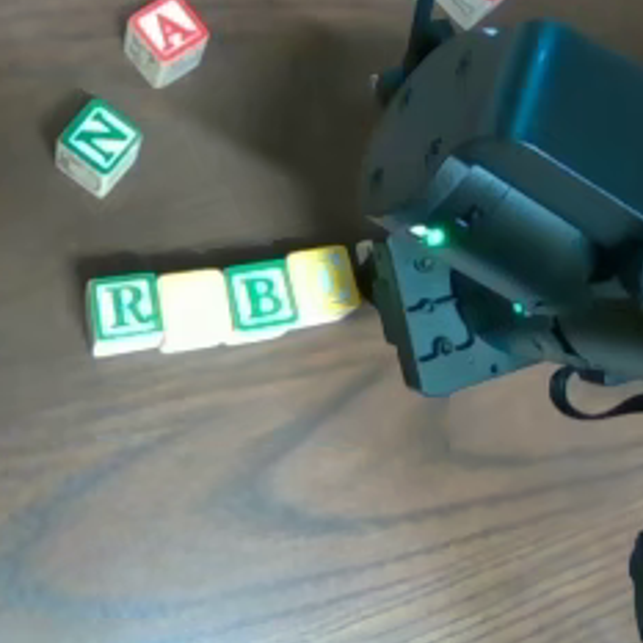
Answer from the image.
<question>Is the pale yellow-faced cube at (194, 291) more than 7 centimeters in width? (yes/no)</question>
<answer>No</answer>
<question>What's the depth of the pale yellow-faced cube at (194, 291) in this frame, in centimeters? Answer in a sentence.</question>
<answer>The z-distance from the camera to the pale yellow-faced cube at (194, 291) is 39.6 centimeters.</answer>
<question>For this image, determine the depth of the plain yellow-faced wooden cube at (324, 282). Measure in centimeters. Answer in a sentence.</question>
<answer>Measured from the camera, the plain yellow-faced wooden cube at (324, 282) is 40.9 centimeters away.</answer>
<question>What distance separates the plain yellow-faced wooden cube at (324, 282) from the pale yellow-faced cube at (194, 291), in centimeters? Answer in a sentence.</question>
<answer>The distance from the plain yellow-faced wooden cube at (324, 282) to the pale yellow-faced cube at (194, 291) is 6.1 centimeters.</answer>
